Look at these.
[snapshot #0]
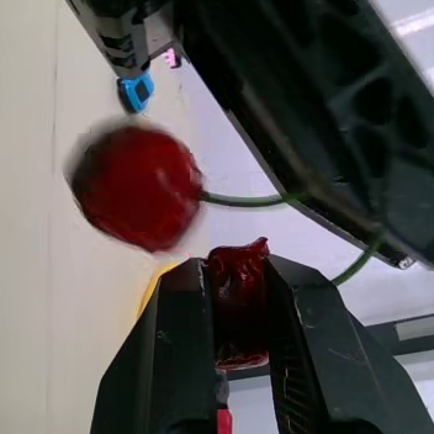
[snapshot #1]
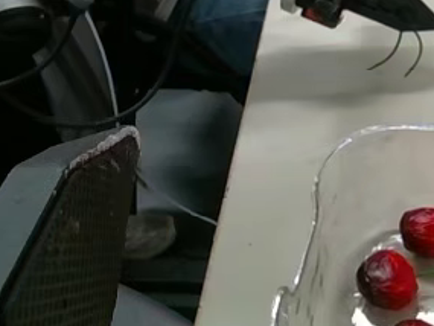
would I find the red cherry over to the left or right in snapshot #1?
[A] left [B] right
B
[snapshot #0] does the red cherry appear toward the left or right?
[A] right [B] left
B
